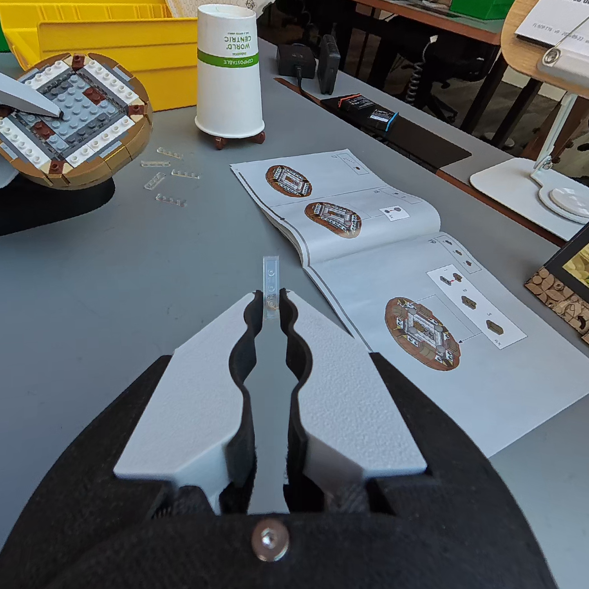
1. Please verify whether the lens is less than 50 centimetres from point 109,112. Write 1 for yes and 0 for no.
1
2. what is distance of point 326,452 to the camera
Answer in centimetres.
6.6 centimetres
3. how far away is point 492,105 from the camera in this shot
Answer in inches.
127.9 inches
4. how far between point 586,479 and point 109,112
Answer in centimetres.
38.8 centimetres
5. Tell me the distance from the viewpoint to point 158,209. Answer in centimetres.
32.3 centimetres
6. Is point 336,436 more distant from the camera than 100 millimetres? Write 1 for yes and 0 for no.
0
